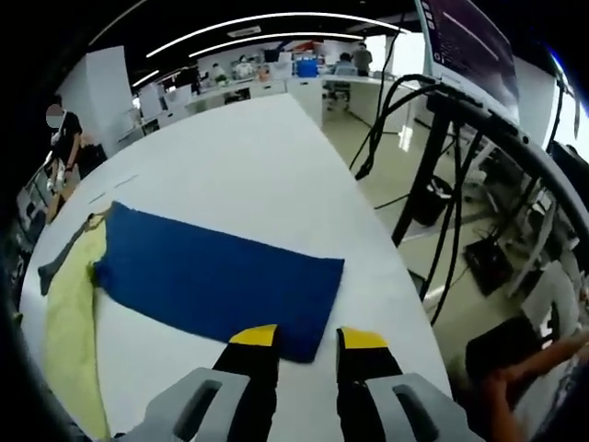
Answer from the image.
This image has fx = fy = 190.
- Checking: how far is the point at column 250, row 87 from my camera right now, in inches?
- In this image, the depth of the point at column 250, row 87 is roughly 63.1 inches.
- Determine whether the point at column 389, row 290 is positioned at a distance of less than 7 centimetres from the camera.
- Nope
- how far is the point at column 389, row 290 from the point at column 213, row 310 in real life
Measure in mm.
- The estimated distance from the point at column 389, row 290 to the point at column 213, row 310 is 138 millimetres.
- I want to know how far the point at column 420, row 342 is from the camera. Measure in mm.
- The point at column 420, row 342 lies at roughly 113 millimetres from the camera.
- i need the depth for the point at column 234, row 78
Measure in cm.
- From the lens, the point at column 234, row 78 is about 351.2 centimetres away.
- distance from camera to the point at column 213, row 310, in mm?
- The range from the camera to the point at column 213, row 310 is 126 millimetres.
